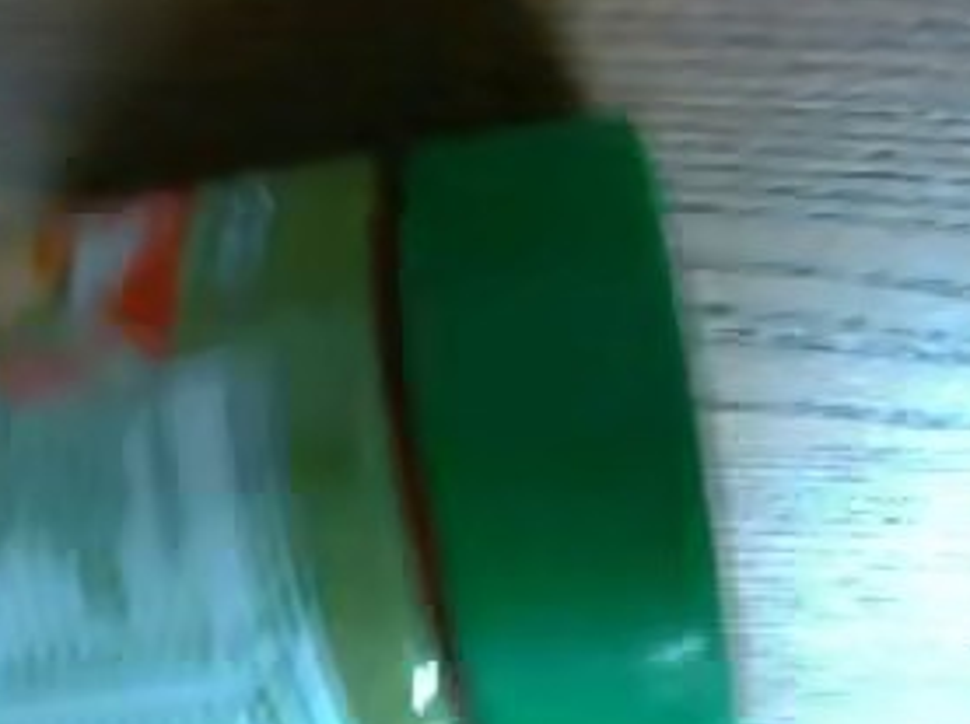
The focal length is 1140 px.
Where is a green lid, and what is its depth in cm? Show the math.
Location: (544, 452)
Edge pixels: (417, 471), (697, 428)
Apparent span = √((697 - 417)² + (471 - 428)²) = 283 px
Actual span ≈ 2.3 cm
Distance = focal length × actual span / apparent span = 1140 × 2.3 / 283 = 9.3 cm
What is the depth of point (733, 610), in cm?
17.6
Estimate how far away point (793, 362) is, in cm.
14.9
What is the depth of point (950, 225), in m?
0.137
